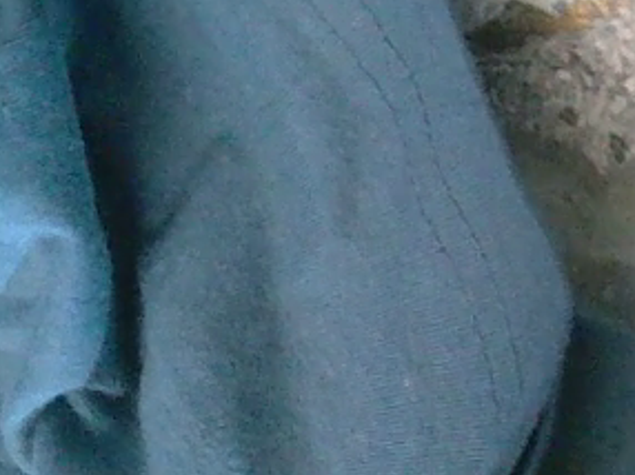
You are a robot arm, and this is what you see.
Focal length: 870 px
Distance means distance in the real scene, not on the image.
distance from the point at column 274, row 278 to the point at column 600, row 105	1.8 in
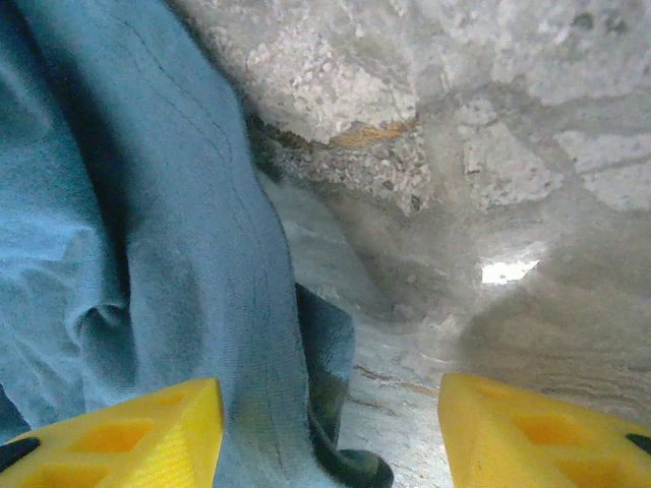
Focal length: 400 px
distance from the point at column 421, row 471 to the point at column 615, row 411	2.8 in
